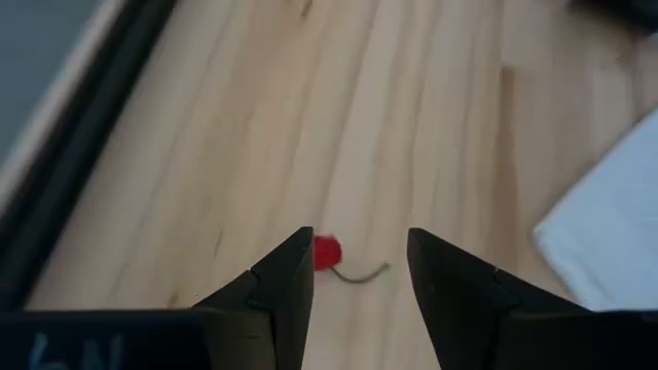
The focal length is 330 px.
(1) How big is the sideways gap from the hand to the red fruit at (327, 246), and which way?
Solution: left: 1.2 centimetres
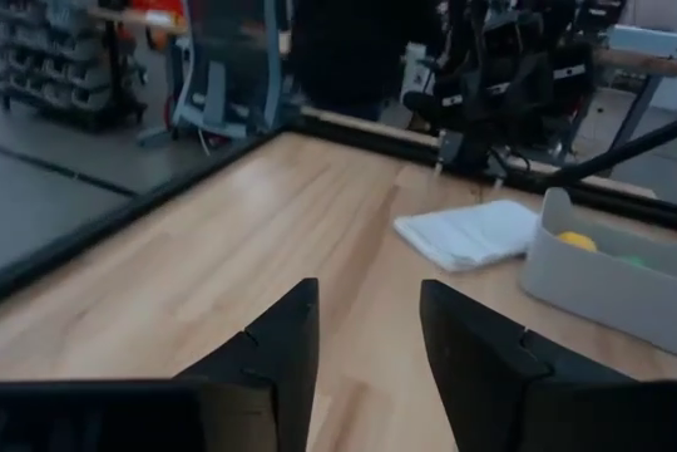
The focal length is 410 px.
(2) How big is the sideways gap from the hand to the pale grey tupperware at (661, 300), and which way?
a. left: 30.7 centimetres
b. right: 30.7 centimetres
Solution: b.
